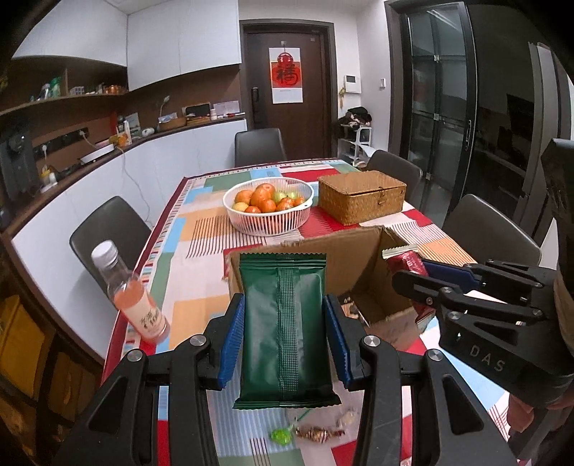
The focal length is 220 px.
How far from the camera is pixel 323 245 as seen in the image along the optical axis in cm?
29.4

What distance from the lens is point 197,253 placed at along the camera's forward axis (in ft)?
1.715

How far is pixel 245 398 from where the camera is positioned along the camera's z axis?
9.0 centimetres

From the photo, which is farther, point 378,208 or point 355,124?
point 355,124

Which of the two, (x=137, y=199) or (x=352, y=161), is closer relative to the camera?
(x=137, y=199)

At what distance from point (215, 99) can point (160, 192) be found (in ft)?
3.363

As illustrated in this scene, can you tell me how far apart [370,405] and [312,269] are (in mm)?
86

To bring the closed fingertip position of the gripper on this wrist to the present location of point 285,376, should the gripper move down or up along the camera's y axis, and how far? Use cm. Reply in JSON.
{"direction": "down", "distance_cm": 3.2}

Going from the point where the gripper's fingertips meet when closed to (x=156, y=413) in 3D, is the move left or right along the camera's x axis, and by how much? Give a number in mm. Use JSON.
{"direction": "left", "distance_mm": 48}

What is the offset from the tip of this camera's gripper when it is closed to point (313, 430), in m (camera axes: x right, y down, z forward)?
(0.035, 0.193, 0.065)

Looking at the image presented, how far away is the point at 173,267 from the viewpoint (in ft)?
1.575

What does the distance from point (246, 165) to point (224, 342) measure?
5.390 feet

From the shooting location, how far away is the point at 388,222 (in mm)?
588

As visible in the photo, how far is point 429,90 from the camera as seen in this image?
1.108 metres

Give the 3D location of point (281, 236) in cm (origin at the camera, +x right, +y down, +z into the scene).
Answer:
(-0.7, -1.8, 55.9)

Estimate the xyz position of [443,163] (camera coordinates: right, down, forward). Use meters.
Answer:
(1.202, -0.606, 1.266)

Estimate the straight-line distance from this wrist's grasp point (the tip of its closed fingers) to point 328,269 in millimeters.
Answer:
204

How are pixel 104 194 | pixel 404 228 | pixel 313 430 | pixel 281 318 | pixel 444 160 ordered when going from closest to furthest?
1. pixel 281 318
2. pixel 313 430
3. pixel 404 228
4. pixel 104 194
5. pixel 444 160

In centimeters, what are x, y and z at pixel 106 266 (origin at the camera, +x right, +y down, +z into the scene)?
(-24.0, 3.1, 22.5)

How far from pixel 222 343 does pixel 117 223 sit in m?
0.877

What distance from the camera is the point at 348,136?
80.40 inches

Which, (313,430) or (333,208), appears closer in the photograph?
(313,430)

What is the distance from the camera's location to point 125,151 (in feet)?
3.707

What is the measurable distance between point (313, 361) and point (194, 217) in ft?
2.207

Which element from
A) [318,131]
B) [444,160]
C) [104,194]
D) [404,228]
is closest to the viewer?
[404,228]

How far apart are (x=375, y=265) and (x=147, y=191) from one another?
1772mm

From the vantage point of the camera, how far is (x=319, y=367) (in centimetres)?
9.9
